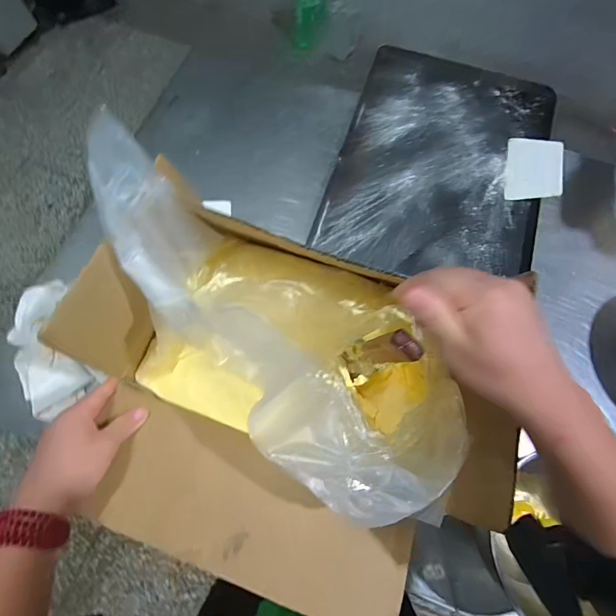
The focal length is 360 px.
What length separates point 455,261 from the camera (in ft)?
2.163

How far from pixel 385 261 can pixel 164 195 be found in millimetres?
393

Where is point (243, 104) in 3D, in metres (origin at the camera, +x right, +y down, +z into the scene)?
(-0.144, -0.453, 0.806)

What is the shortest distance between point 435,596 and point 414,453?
0.912ft

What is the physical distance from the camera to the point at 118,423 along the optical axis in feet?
1.281

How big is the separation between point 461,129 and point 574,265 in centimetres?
34.9

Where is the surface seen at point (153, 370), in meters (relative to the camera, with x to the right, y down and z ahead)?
(-0.200, 0.081, 0.471)

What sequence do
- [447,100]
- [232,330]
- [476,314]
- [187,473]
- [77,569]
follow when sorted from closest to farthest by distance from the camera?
[476,314]
[232,330]
[187,473]
[447,100]
[77,569]

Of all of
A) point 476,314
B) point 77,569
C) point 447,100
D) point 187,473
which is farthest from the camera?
point 77,569

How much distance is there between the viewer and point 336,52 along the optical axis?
1775 mm

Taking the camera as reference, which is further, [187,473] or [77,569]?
[77,569]

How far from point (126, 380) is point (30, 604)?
0.220 meters

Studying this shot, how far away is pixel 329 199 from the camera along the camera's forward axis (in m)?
0.696

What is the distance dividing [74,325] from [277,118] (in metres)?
0.640

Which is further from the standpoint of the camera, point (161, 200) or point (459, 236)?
point (459, 236)

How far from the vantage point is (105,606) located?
3.528ft

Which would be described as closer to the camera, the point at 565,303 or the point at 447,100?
the point at 565,303

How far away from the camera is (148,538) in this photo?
1.182 feet

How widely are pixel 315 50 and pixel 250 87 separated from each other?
1.236 meters

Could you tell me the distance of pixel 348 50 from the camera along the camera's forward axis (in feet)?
5.816

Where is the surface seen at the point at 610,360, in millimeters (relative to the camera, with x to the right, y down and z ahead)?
(559, 97, 670)

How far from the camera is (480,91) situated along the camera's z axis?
2.517 feet

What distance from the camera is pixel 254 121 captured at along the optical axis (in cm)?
80.7
